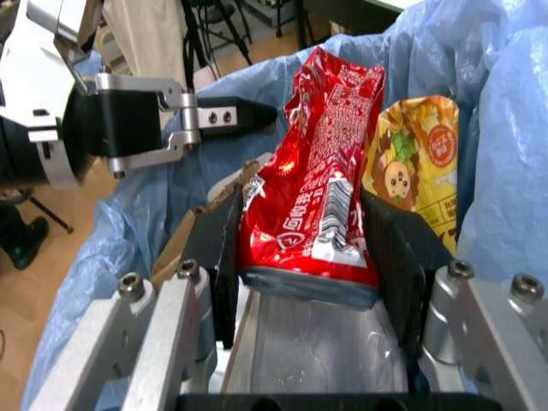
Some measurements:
How far is the spot at column 348, row 140 from me, looking through this camera?
=> 14.0 cm.
How much distance separates the camera from the spot at column 110, row 115?
=> 18.8 cm.
Does the spot at column 321, row 134 fall at a range of less than 30 cm from the camera? (Y/N)
=> Y.
Camera distance of the spot at column 287, row 32?
=> 240.8 cm.
Let me check the distance from the spot at column 321, row 134 to the spot at column 110, row 115.
=> 14.4 cm.
Depth to the spot at column 76, row 140, please.
=> 20.0 cm.
